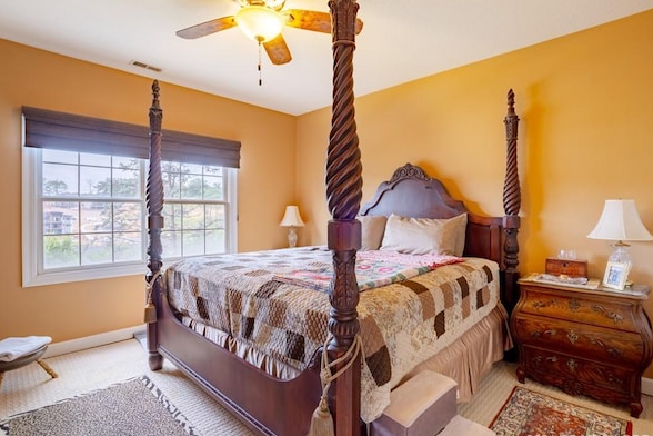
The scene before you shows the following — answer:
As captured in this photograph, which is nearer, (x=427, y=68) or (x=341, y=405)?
(x=341, y=405)

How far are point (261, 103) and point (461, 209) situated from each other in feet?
9.28

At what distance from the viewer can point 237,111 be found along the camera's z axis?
4.15m

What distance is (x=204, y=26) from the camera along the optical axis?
6.77 ft

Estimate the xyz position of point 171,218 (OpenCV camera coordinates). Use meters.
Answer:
(-1.73, 0.01, 3.71)

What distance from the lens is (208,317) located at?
2.03 metres

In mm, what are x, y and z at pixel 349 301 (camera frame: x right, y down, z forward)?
(81, 297, 1169)

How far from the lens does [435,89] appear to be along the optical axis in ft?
10.9

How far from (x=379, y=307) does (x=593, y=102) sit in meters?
2.40

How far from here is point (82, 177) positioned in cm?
313

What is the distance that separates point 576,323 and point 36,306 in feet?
13.8

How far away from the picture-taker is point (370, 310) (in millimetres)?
1397

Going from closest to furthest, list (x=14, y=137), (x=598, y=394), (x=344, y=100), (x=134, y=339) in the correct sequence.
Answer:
(x=344, y=100)
(x=598, y=394)
(x=14, y=137)
(x=134, y=339)

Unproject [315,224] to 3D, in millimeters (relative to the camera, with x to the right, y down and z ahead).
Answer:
(-147, 85, 4639)

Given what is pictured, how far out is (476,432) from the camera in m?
1.40

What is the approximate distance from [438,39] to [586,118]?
50.8 inches

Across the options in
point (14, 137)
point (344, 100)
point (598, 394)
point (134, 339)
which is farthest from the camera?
point (134, 339)

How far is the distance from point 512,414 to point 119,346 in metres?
3.26

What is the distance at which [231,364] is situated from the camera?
5.92 feet

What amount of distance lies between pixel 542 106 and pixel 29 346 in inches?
168

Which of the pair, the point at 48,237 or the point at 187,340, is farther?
the point at 48,237

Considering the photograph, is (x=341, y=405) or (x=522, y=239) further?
(x=522, y=239)

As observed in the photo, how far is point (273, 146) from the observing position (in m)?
4.57
